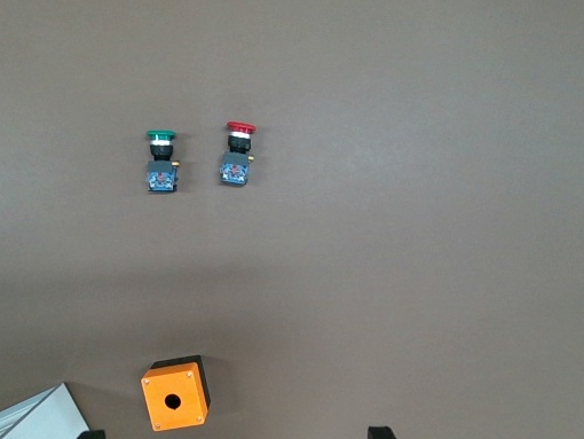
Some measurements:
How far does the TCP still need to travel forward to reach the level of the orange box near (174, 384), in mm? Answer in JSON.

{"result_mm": 414}

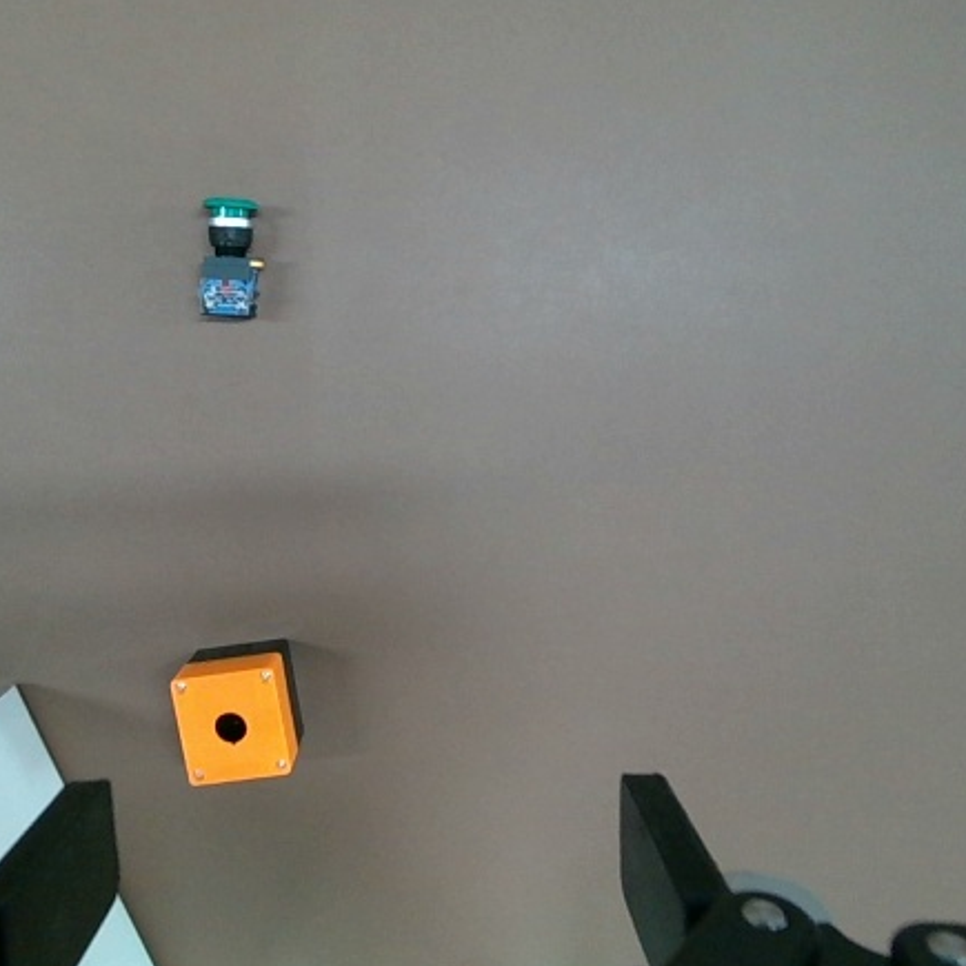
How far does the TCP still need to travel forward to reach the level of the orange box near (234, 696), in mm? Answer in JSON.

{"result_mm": 407}

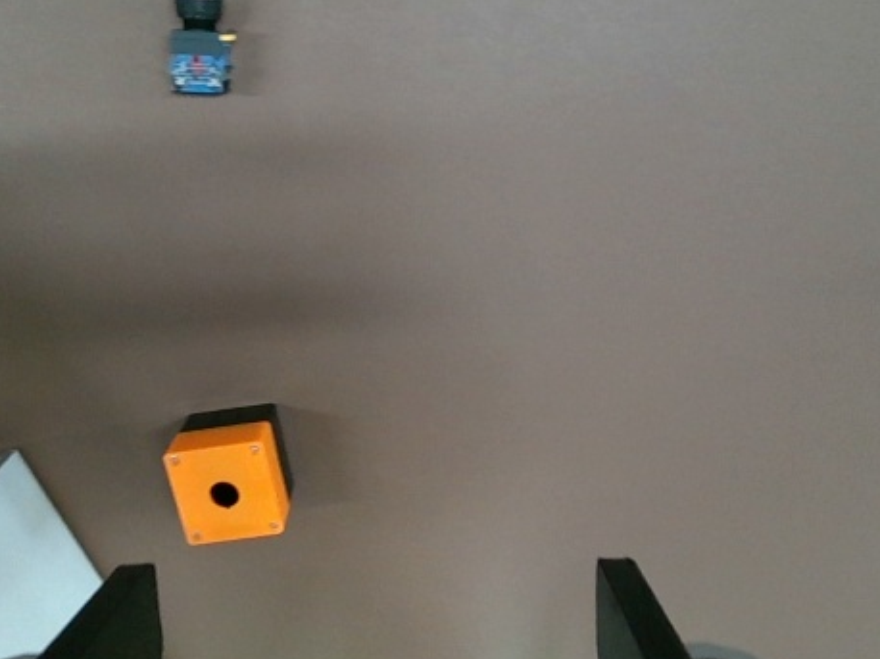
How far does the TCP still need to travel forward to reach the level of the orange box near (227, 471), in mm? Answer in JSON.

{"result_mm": 359}

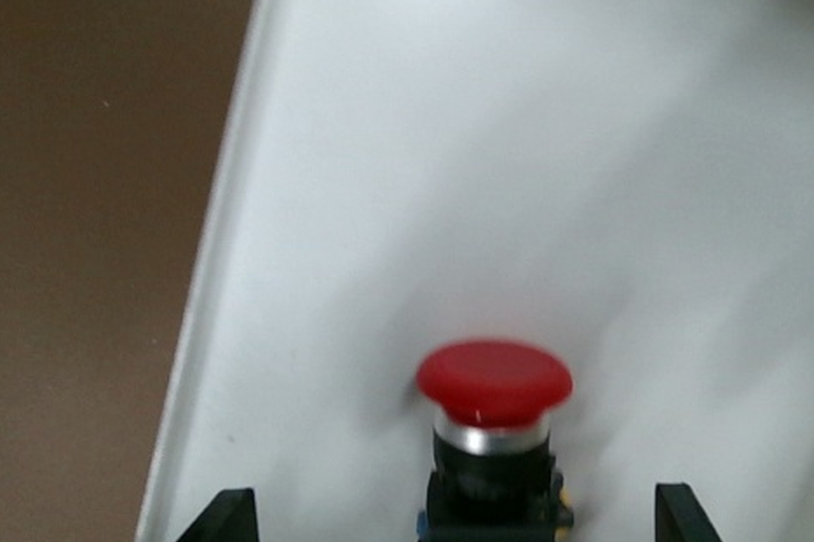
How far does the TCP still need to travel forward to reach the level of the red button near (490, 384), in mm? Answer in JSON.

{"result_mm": 60}

